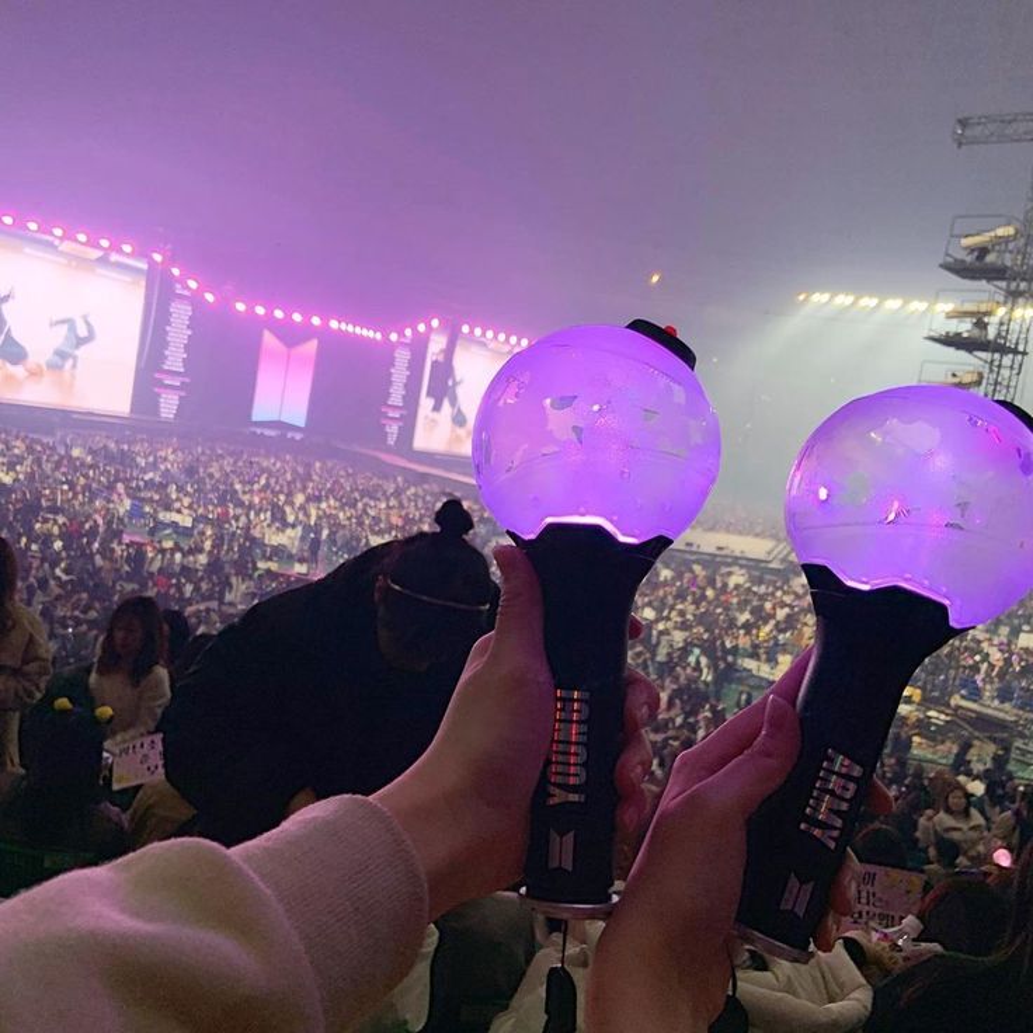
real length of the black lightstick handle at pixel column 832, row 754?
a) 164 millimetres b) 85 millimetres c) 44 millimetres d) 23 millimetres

a) 164 millimetres

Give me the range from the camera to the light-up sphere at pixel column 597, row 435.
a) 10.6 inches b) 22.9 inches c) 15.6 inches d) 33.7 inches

b) 22.9 inches

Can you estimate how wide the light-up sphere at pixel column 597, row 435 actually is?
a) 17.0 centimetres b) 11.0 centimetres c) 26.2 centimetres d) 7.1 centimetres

b) 11.0 centimetres

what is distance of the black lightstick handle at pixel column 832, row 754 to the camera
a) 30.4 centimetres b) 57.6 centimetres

b) 57.6 centimetres

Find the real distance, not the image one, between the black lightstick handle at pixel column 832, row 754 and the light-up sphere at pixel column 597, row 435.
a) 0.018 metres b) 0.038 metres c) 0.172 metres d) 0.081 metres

c) 0.172 metres

